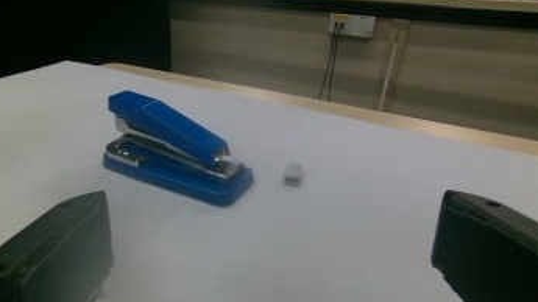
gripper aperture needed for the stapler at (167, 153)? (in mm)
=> 57 mm
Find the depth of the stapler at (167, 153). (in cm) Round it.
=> 28 cm
